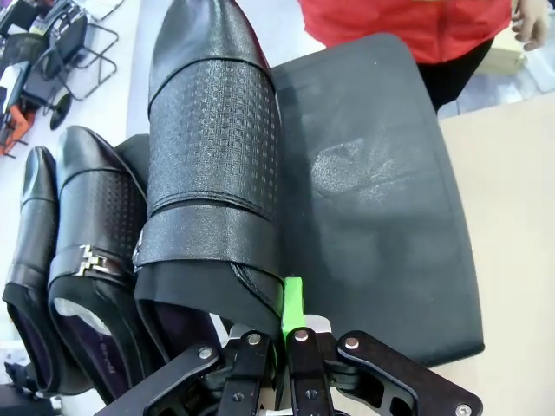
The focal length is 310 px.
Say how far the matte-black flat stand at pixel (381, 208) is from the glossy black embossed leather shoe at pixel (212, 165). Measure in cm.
13.2 cm

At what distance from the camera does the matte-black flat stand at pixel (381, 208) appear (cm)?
21.0 cm

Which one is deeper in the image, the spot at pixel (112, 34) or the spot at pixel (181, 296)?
the spot at pixel (112, 34)

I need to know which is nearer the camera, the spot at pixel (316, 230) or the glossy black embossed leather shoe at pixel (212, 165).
the glossy black embossed leather shoe at pixel (212, 165)

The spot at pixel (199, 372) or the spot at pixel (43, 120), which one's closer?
the spot at pixel (199, 372)

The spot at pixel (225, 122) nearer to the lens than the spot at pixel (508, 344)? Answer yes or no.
yes

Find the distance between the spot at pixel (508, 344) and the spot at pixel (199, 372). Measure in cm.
29.0 cm

